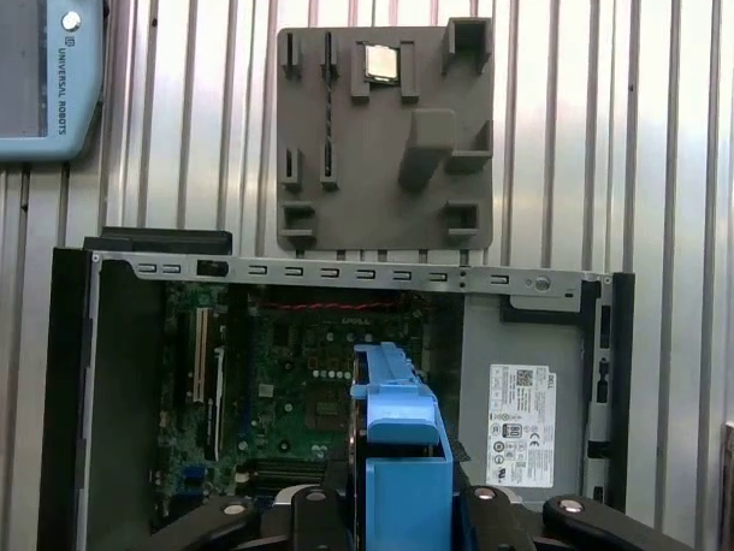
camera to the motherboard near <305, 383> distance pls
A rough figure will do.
0.44 metres
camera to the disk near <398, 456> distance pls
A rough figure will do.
0.12 metres
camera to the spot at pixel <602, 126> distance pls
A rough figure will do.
0.47 metres
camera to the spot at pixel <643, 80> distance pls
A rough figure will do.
0.47 metres
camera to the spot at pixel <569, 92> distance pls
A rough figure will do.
0.47 metres
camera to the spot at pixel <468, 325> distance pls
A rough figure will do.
0.30 metres
